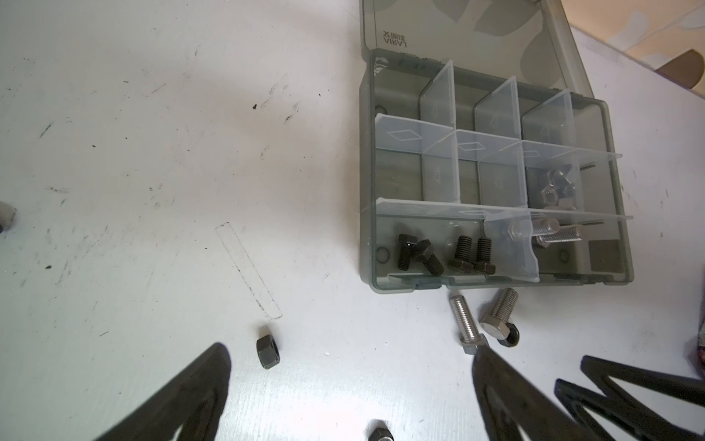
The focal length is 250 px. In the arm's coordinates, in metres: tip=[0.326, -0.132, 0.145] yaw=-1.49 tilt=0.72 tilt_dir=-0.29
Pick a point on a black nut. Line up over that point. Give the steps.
Black nut: pixel (268, 351)
Spot straight below the gripper: (306, 309)
Offset right in the picture ≈ -0.030 m
Offset up in the picture ≈ -0.026 m
Picture right, in the arm's axes = (cos(yaw), sin(yaw)) = (cos(-1.49), sin(-1.49)) = (0.081, -0.997)
Picture up, in the arm's axes = (-sin(yaw), cos(yaw)) = (0.997, 0.081)
Move = offset right * picture right + offset up * picture up = -0.030 * (0.081, -0.997) + (-0.026) * (0.997, 0.081) = (-0.028, 0.028) m
Goal = tip + move = (0.326, -0.132) + (-0.028, 0.028) = (0.298, -0.104) m
Length of the move = sqrt((-0.028)^2 + 0.028^2) = 0.040 m
Lined up to begin with (within 0.02 m)? 0.040 >= 0.02, so no
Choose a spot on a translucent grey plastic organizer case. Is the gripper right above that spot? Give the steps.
Translucent grey plastic organizer case: pixel (468, 133)
Spot straight below the gripper: (306, 309)
Offset right in the picture ≈ 0.131 m
Offset up in the picture ≈ 0.144 m
Picture right, in the arm's axes = (cos(yaw), sin(yaw)) = (cos(-1.49), sin(-1.49)) = (0.081, -0.997)
Picture up, in the arm's axes = (-sin(yaw), cos(yaw)) = (0.997, 0.081)
Move = offset right * picture right + offset up * picture up = 0.131 * (0.081, -0.997) + 0.144 * (0.997, 0.081) = (0.154, -0.119) m
Goal = tip + move = (0.326, -0.132) + (0.154, -0.119) = (0.480, -0.251) m
Length of the move = sqrt(0.154^2 + (-0.119)^2) = 0.195 m
Lined up (within 0.02 m)? 0.195 >= 0.02, so no
